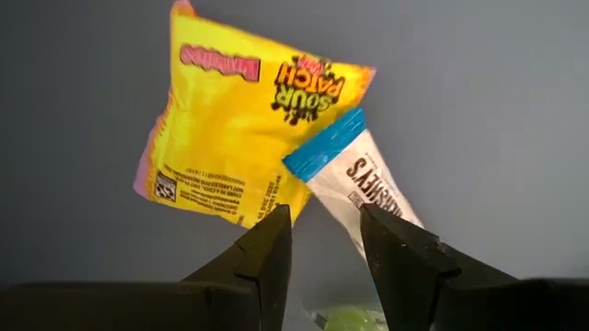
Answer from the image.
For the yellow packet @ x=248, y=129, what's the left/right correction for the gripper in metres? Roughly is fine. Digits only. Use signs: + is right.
-0.03

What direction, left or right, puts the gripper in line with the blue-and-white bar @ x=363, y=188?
right

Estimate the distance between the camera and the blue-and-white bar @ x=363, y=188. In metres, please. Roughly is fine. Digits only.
0.11

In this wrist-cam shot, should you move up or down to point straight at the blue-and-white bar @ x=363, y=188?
up

